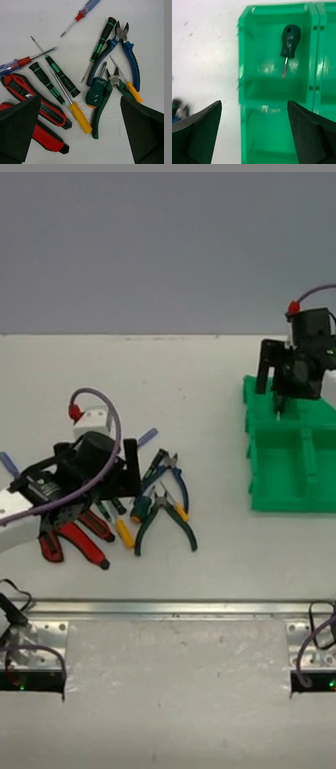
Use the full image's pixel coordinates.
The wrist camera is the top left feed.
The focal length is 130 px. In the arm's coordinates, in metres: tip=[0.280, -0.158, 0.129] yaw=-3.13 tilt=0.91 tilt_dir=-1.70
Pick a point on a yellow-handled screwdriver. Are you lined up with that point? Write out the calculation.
Yellow-handled screwdriver: at (80, 117)
Spot straight below the gripper: (72, 92)
Offset right in the image ≈ 0.016 m
Offset up in the image ≈ -0.049 m
Image right, in the arm's axes = (cos(yaw), sin(yaw)) = (cos(-3.13), sin(-3.13)) = (-1.000, -0.012)
Image up, in the arm's axes = (-sin(yaw), cos(yaw)) = (0.012, -1.000)
Move = offset right × image right + offset up × image up = 0.016 × (-1.000, -0.012) + (-0.049) × (0.012, -1.000) = (-0.017, 0.049) m
Target = tip + move = (0.280, -0.158) + (-0.017, 0.049) = (0.263, -0.109) m
Length of the move = √((-0.017)² + 0.049²) = 0.052 m
Lined up (within 0.02 m)? 0.052 ≥ 0.02, so no
